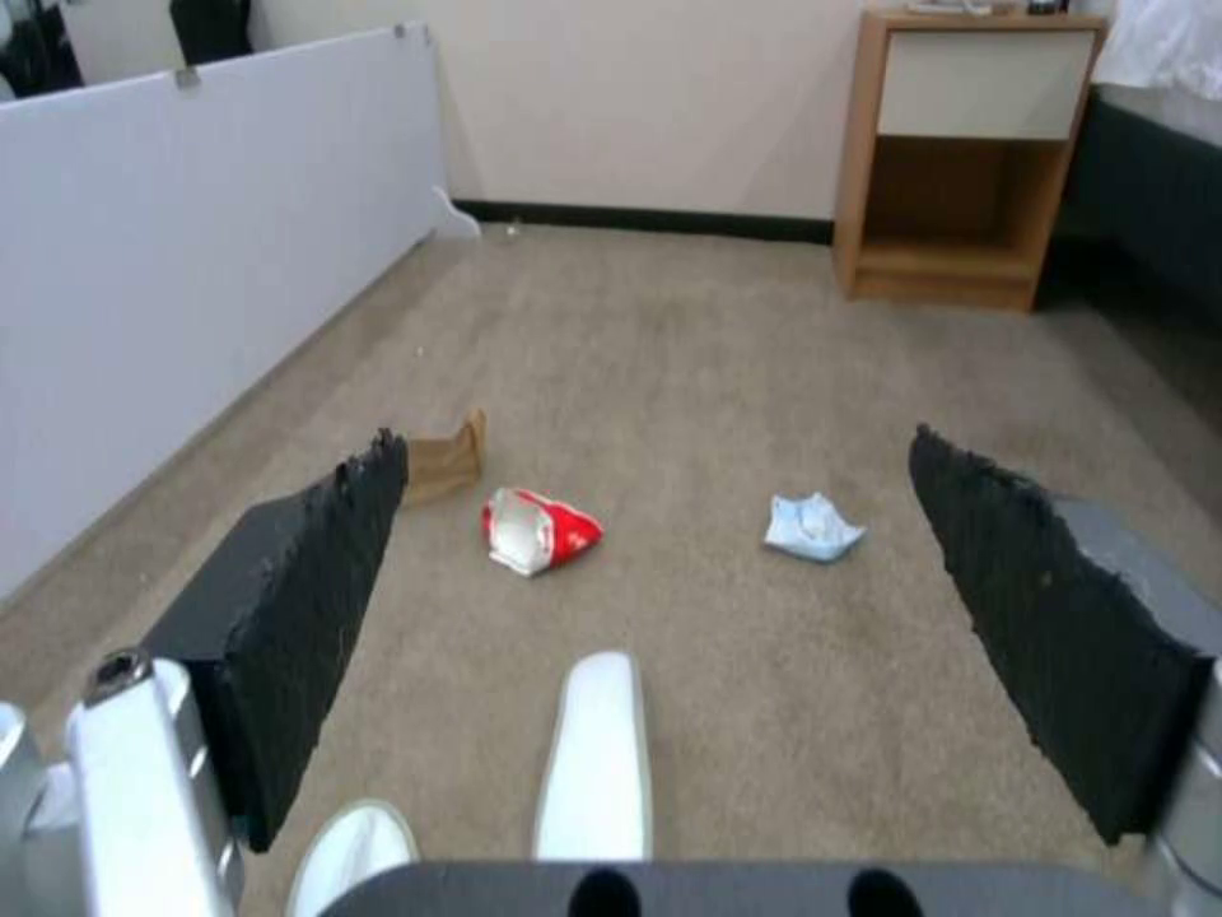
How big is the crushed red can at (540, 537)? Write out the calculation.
Physical span ~ 13.5 cm
Edge pixels: (484, 509), (575, 555)
Span in the image = sqrt((575 - 484)**2 + (555 - 509)**2) = 102 px
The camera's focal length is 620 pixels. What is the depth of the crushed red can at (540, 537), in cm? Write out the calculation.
Depth = focal length * physical span / span in the image = 620 * 13.5 / 102 = 82.1 cm
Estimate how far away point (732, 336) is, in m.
1.30
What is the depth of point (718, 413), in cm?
108.8
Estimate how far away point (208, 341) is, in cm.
102.4
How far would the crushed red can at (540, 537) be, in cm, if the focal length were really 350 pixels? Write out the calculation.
Depth = focal length * physical span / span in the image = 350 * 13.5 / 102 = 46.3 cm
